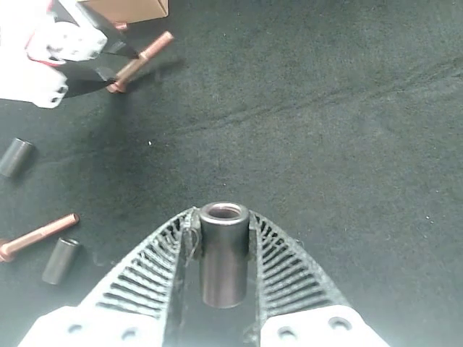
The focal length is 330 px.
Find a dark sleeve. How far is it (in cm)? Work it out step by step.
Location: (223, 253)
Endpoints: (224, 202), (224, 308)
Size in the image = 308 - 202 = 106 px
Physical size ≈ 4.2 cm
Depth = focal length × physical size / size in the image = 330 × 4.2 / 106 = 13.1 cm
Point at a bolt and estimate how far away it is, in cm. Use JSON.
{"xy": [40, 234], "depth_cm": 26.7}
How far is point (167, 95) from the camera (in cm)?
29.0
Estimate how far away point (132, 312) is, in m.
0.082
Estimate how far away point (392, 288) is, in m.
0.221
